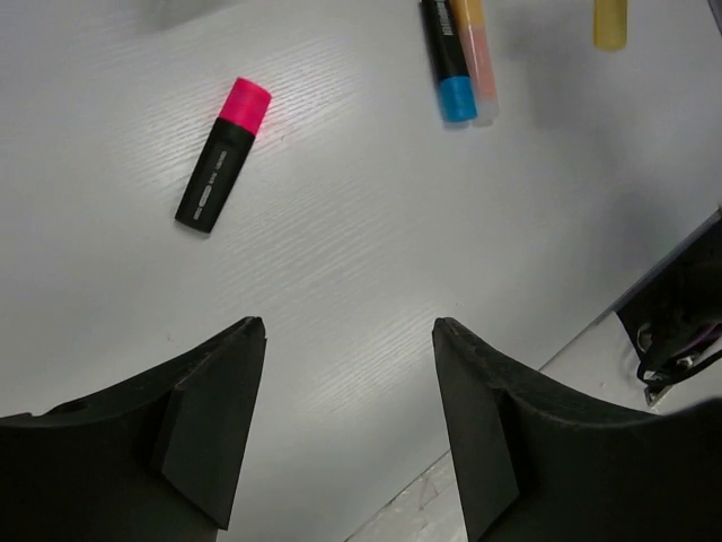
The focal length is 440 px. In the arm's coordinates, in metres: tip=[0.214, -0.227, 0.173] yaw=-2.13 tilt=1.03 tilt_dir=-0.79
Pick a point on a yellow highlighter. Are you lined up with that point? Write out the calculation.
Yellow highlighter: at (613, 36)
Where the gripper would land if lowered straight down: (269, 324)
Gap right in the picture ≈ 0.254 m
Gap up in the picture ≈ 0.223 m
Picture right, in the arm's axes = (cos(yaw), sin(yaw)) = (cos(-2.13), sin(-2.13)) = (-0.531, -0.848)
Picture up, in the arm's axes = (-sin(yaw), cos(yaw)) = (0.848, -0.531)
Move = gap right × picture right + gap up × picture up = 0.254 × (-0.531, -0.848) + 0.223 × (0.848, -0.531) = (0.054, -0.334) m
New position = tip + move = (0.214, -0.227) + (0.054, -0.334) = (0.268, -0.561) m
Length of the move = √(0.054² + (-0.334)²) = 0.338 m
Lined up (within 0.02 m)? 0.338 ≥ 0.02, so no
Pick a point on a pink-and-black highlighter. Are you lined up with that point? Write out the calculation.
Pink-and-black highlighter: at (231, 138)
Where the gripper would land if lowered straight down: (269, 324)
Gap right in the picture ≈ -0.030 m
Gap up in the picture ≈ 0.121 m
Picture right, in the arm's axes = (cos(yaw), sin(yaw)) = (cos(-2.13), sin(-2.13)) = (-0.531, -0.848)
Picture up, in the arm's axes = (-sin(yaw), cos(yaw)) = (0.848, -0.531)
Move = gap right × picture right + gap up × picture up = -0.030 × (-0.531, -0.848) + 0.121 × (0.848, -0.531) = (0.119, -0.039) m
New position = tip + move = (0.214, -0.227) + (0.119, -0.039) = (0.333, -0.266) m
Length of the move = √(0.119² + (-0.039)²) = 0.125 m
Lined up (within 0.02 m)? 0.125 ≥ 0.02, so no
